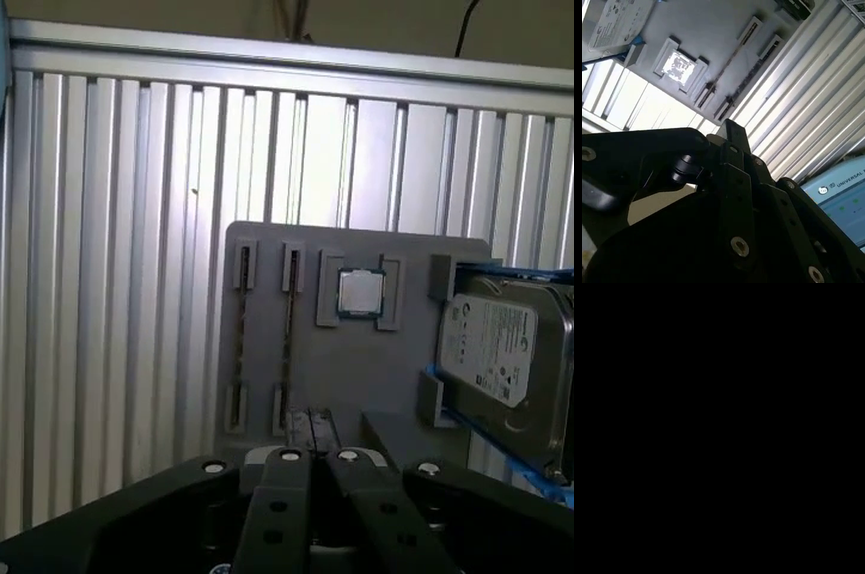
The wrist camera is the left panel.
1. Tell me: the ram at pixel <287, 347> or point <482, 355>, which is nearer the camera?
Point <482, 355>.
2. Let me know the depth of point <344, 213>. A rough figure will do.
Around 37 cm.
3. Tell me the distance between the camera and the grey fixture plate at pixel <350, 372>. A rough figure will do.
Around 37 cm.
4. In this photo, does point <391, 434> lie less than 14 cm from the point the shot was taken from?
No.
